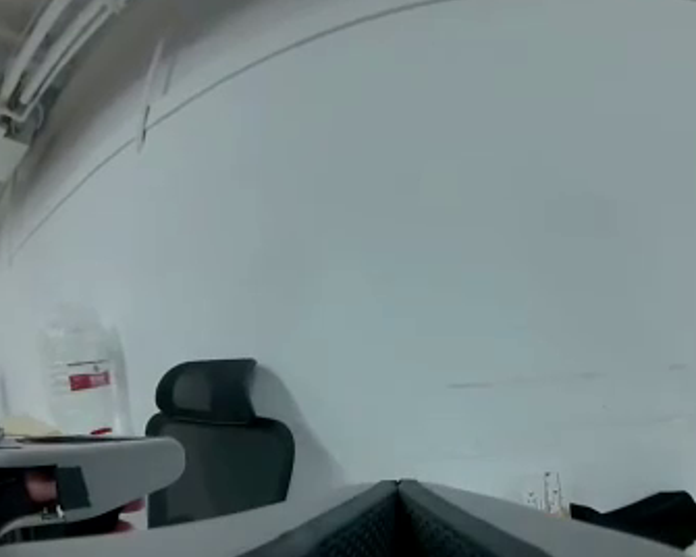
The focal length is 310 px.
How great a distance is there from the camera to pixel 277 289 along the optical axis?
0.861m

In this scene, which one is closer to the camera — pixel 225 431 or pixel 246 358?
pixel 225 431

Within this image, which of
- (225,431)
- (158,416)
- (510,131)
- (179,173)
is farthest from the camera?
(179,173)

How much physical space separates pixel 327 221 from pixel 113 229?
112.3cm

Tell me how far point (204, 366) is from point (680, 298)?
3.943 ft

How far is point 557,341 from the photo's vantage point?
55.1 centimetres

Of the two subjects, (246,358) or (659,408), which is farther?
(246,358)

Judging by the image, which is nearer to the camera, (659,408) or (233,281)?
(659,408)

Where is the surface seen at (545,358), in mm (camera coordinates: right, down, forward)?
(409, 159, 556)

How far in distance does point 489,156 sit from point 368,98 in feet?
1.256

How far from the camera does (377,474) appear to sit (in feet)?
2.176

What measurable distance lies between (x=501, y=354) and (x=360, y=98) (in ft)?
2.546

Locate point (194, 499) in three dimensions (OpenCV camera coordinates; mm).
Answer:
(-439, 575, 694)

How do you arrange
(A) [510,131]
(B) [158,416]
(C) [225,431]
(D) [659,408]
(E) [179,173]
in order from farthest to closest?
1. (E) [179,173]
2. (B) [158,416]
3. (C) [225,431]
4. (A) [510,131]
5. (D) [659,408]

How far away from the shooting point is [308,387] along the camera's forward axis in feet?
2.549

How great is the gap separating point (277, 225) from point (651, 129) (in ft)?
3.275

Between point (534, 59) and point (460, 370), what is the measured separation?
82.5 centimetres

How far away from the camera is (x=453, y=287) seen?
665 millimetres

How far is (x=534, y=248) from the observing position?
0.603 meters

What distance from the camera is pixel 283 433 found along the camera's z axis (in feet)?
2.249

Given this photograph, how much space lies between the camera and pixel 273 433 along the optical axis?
694 mm

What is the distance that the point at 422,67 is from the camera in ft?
2.593

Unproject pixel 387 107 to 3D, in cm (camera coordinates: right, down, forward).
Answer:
(9.5, -46.7, 81.2)
